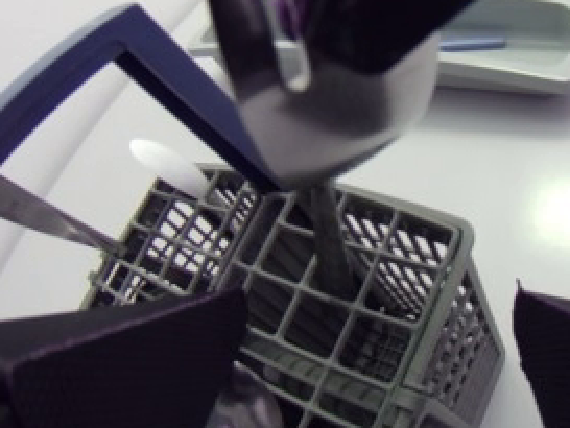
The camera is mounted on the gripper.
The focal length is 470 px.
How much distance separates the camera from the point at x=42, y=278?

0.465 m.

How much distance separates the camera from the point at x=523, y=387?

0.195 m.

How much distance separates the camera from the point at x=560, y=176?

0.241 m.

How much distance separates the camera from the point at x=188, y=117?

0.133 m.

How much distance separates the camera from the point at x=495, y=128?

0.284 m.

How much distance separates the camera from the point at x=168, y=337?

0.079 m.

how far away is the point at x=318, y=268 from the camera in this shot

0.142 m.

